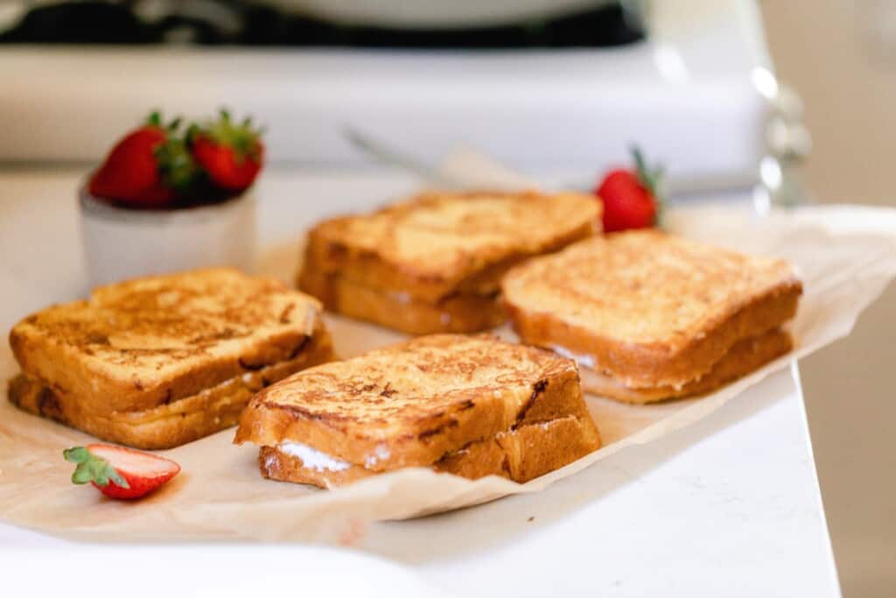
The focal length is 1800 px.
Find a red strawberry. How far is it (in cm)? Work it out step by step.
Position in the image: (119, 470)
Edges: (66, 460), (177, 474)
Size in pixels = sqrt((177 - 66)^2 + (474 - 460)^2) = 112 px
True size ≈ 4.0 cm
Depth = focal length * true size / size in pixels = 1800 * 4.0 / 112 = 64.3 cm
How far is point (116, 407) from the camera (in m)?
0.69
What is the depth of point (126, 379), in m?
0.69
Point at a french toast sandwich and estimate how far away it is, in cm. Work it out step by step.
Position in the image: (423, 412)
Edges: (237, 428), (584, 404)
Size in pixels = sqrt((584 - 237)^2 + (428 - 404)^2) = 348 px
True size ≈ 12.8 cm
Depth = focal length * true size / size in pixels = 1800 * 12.8 / 348 = 66.2 cm
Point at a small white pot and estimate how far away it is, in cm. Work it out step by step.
Position in the image: (164, 238)
Edges: (84, 242), (255, 233)
Size in pixels = sqrt((255 - 84)^2 + (242 - 233)^2) = 171 px
True size ≈ 7.8 cm
Depth = focal length * true size / size in pixels = 1800 * 7.8 / 171 = 82.1 cm
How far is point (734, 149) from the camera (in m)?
1.01
